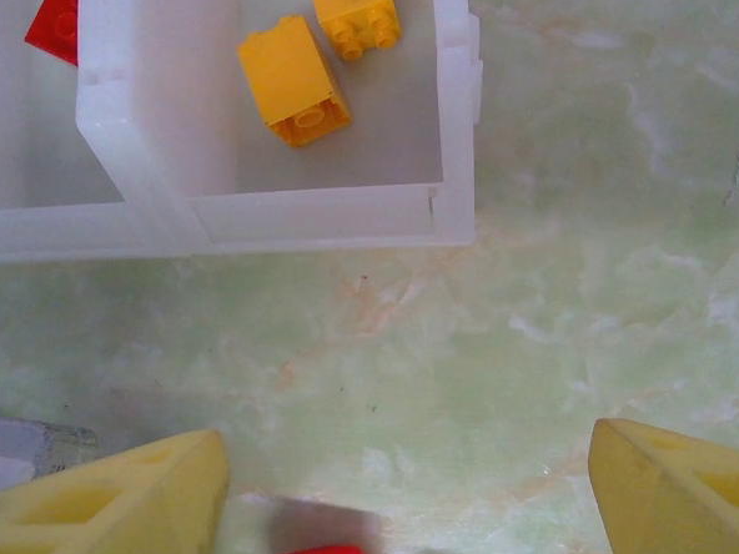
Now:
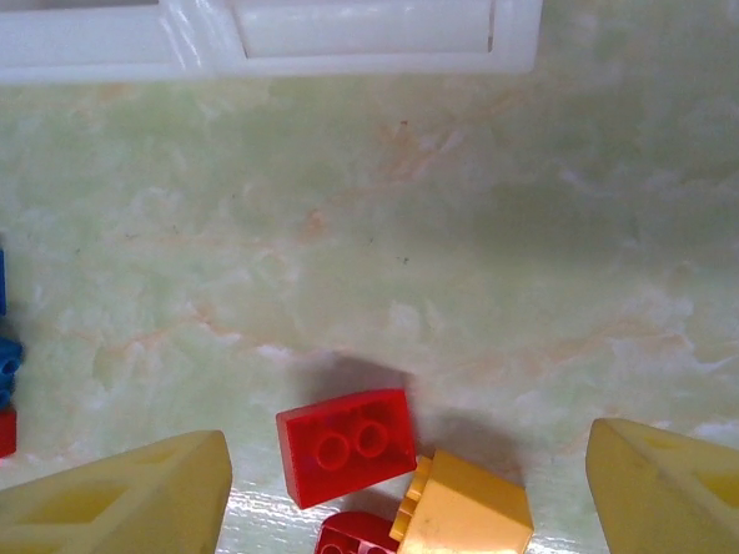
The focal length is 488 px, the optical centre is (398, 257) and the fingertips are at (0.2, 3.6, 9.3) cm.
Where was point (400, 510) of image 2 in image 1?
out of view
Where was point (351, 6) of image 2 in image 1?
[304, 202]
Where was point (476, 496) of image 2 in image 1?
out of view
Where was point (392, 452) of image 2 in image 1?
out of view
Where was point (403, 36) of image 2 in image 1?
[354, 223]
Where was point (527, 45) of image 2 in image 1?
[466, 227]
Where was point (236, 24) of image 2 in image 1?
[199, 218]
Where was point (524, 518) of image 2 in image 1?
out of view
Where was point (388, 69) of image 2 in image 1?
[345, 246]
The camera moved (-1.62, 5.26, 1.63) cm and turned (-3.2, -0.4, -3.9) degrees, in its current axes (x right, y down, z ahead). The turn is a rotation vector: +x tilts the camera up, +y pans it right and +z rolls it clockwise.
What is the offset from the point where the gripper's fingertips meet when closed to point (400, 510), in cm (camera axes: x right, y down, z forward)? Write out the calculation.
Match in image 1: out of view, so can't triangulate
Depth by eye ≈ 17.5 cm
Right of the camera = (x - centre x) × depth / focal length = (400 - 398) × 17.5 / 488 = 0.1 cm
Down from the camera = (y - centre y) × depth / focal length = (510 - 257) × 17.5 / 488 = 9.1 cm
From the fingertips = (right, down, depth) - fingertips = (0.1, 9.1, 17.5) - (0.2, 3.6, 9.3) = (-0.1, 5.5, 8.2) cm
Between the fingers? no
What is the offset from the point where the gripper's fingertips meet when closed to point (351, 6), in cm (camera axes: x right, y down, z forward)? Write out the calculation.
Match in image 1: (304, 202)
Lens distortion: small
With the camera's turn undone = (304, 202) rotated by (3.2, 0.4, 3.9) degrees = (312, 168)
Parallax in y = 168 - 6 = 162 px
Pixels from centre = 168 - 257 = -89 px
Depth = (focal length × move down - pixels from centre × move ahead) / parallax = (488 × 5.26 - (-89) × 1.63) / 162 = (2566.88 - (-145.07)) / 162 = 2711.95 / 162 = 16.7 cm
Right of the camera = (x - centre x) × depth / focal length = (351 - 398) × 16.7 / 488 = -1.6 cm
Down from the camera = (y - centre y) × depth / focal length = (6 - 257) × 16.7 / 488 = -8.6 cm
From the fingertips = (right, down, depth) - fingertips = (-1.6, -8.6, 16.7) - (0.2, 3.6, 9.3) = (-1.8, -12.2, 7.4) cm
Between the fingers? no
